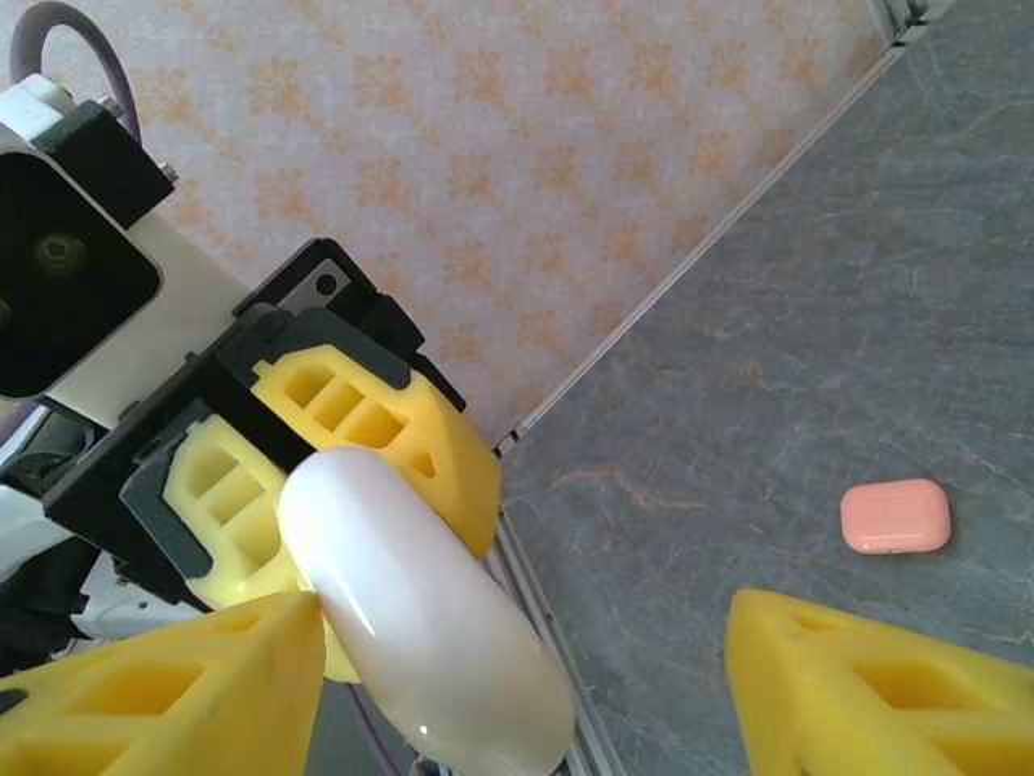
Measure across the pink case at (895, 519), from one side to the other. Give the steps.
Physical size ≈ 4.4 cm
Edges: (891, 481), (899, 553)
Apparent size = sqrt((899 - 891)^2 + (553 - 481)^2) = 72 px
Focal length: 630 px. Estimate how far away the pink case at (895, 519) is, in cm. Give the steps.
Depth = focal length * physical size / apparent size = 630 * 4.4 / 72 = 38.5 cm
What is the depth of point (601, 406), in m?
0.66
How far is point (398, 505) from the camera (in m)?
0.10
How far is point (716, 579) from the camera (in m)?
0.46
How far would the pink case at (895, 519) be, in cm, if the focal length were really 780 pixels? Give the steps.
Depth = focal length * physical size / apparent size = 780 * 4.4 / 72 = 47.7 cm
